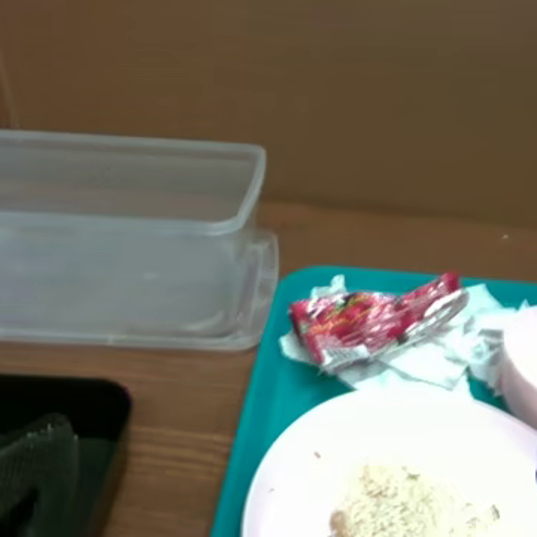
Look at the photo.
**Question:** Left or right: which way must the jaws travel to line up with the teal tray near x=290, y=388?
**Answer:** Left.

**Question:** right of the claw: the plate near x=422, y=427?
**Answer:** Yes.

**Question:** Is the plate still farther away than 0.1 m along the line the tool tip is pointing?
**Answer:** Yes.

